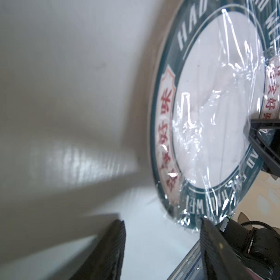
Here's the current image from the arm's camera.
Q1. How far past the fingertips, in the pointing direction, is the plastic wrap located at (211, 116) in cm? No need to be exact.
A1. Approximately 5 cm.

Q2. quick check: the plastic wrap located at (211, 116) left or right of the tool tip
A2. Right.

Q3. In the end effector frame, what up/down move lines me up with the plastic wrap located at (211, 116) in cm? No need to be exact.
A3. 5 cm up.

